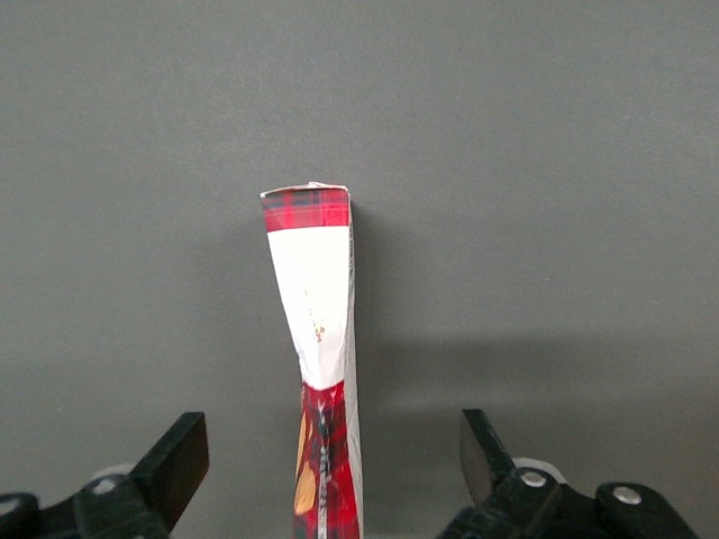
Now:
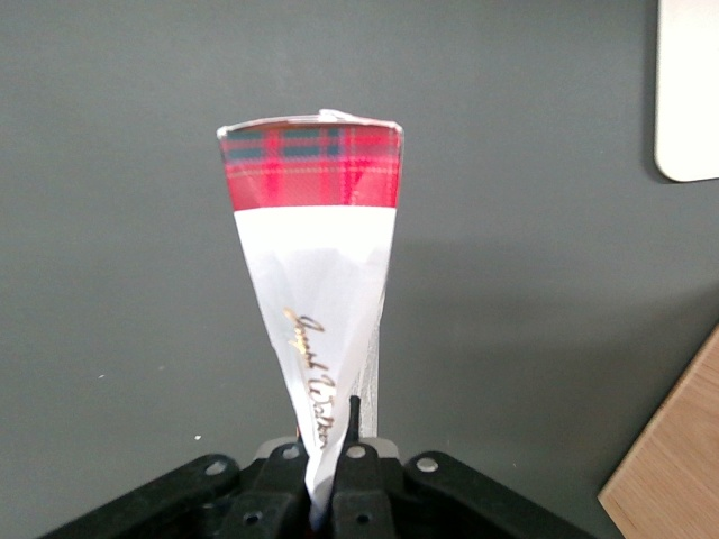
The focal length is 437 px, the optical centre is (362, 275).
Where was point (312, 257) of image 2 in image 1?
moved
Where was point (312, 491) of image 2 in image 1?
moved
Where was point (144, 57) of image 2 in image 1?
out of view
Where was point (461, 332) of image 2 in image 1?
[503, 400]
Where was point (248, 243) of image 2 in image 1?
moved
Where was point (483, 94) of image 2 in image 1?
out of view
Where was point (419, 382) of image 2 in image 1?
[436, 491]
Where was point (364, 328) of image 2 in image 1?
moved
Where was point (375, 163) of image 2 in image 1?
moved
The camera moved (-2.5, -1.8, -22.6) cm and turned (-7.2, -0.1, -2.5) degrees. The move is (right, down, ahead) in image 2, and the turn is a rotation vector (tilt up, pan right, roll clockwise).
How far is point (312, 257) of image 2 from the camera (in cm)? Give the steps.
Same point in image 1: it moved, so can't triangulate
Depth by eye ≈ 11.5 cm
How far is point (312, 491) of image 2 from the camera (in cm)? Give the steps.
Same point in image 1: it moved, so can't triangulate
Depth by eye ≈ 11.0 cm
